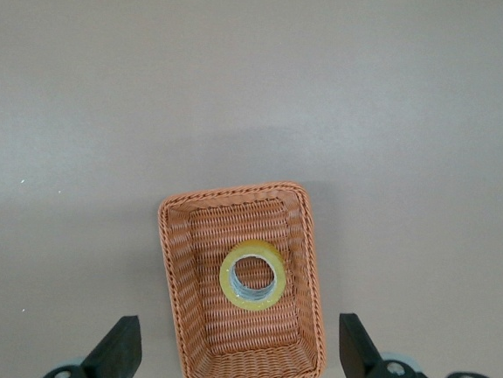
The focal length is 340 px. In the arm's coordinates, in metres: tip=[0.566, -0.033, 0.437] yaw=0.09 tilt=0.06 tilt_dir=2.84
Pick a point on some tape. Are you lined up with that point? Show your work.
Tape: at (255, 300)
Going straight down, the gripper lands at: (268, 208)
Offset right in the image ≈ -0.023 m
Offset up in the image ≈ -0.150 m
Image right, in the arm's axes = (cos(yaw), sin(yaw)) = (cos(0.09), sin(0.09)) = (0.996, 0.090)
Image up, in the arm's axes = (-sin(yaw), cos(yaw)) = (-0.090, 0.996)
Move = offset right × image right + offset up × image up = -0.023 × (0.996, 0.090) + (-0.150) × (-0.090, 0.996) = (-0.009, -0.151) m
Target = tip + move = (0.566, -0.033) + (-0.009, -0.151) = (0.557, -0.184) m
Length of the move = √((-0.009)² + (-0.151)²) = 0.151 m
Lined up (within 0.02 m)? 0.151 ≥ 0.02, so no
